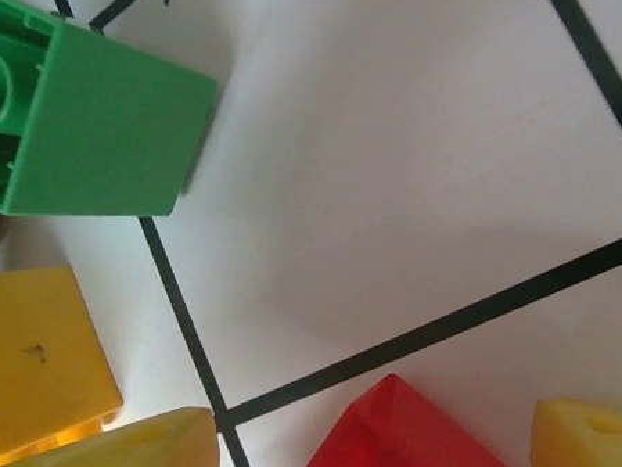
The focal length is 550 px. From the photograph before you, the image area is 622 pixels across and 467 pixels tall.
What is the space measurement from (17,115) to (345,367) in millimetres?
74

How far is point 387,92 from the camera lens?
0.10 metres

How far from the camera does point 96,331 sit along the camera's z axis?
0.14 metres

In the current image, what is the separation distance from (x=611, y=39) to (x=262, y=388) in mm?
95

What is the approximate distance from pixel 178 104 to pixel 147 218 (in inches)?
1.32

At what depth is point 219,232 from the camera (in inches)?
4.85

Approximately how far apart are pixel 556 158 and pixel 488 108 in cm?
1.5

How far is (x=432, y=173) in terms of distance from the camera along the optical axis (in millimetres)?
101

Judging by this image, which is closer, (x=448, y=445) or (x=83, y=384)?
(x=448, y=445)

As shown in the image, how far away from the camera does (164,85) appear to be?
105 mm

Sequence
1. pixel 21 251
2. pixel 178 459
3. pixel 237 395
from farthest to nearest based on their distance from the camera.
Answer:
pixel 21 251
pixel 237 395
pixel 178 459

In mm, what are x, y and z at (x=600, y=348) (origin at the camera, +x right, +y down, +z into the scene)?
(49, 19, 88)

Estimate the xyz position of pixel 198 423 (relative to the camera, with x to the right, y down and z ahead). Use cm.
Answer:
(-1.7, 2.9, 8.6)

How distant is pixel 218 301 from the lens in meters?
0.12

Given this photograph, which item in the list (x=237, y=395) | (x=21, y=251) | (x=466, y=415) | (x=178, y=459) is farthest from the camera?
(x=21, y=251)

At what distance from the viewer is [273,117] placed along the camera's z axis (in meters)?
0.12

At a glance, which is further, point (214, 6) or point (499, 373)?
point (214, 6)

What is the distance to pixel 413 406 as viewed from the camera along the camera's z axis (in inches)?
3.88

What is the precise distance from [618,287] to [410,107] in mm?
49

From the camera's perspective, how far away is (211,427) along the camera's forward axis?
92mm

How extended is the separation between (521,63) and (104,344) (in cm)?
11.5

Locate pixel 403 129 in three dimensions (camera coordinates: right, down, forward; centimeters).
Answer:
(1.8, -2.0, 10.3)

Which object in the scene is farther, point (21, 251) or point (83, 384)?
point (21, 251)
